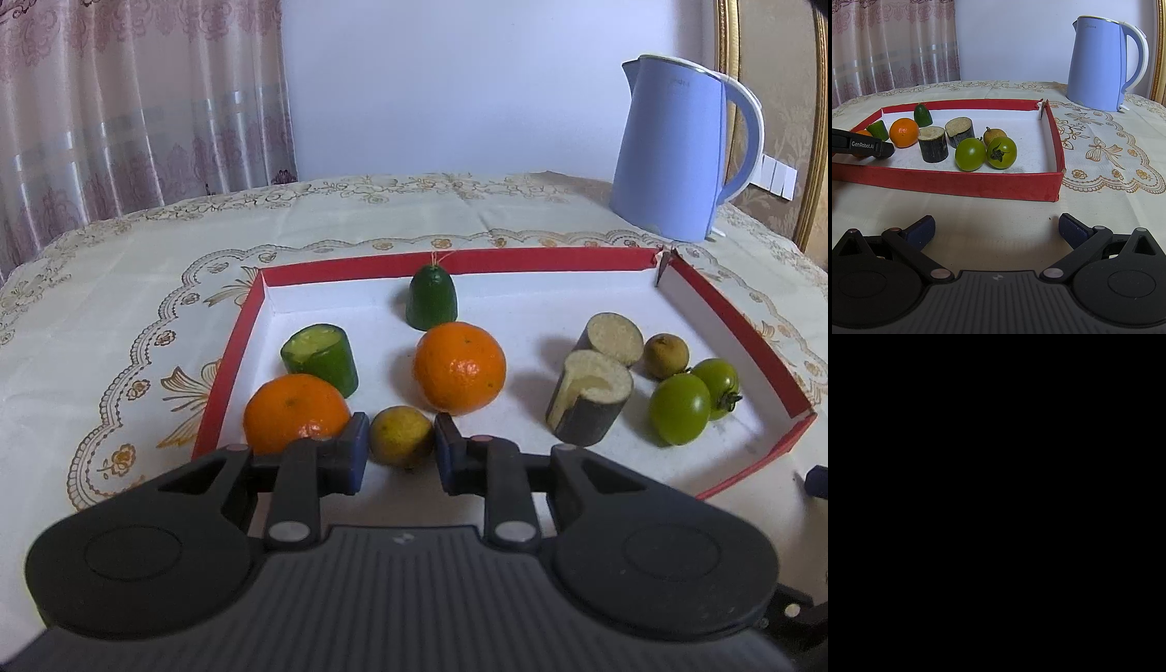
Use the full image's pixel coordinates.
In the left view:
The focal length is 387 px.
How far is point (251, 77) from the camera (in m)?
0.91
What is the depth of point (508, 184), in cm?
50.8
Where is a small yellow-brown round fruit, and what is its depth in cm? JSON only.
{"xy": [402, 434], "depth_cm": 14.0}
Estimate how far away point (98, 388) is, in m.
0.19
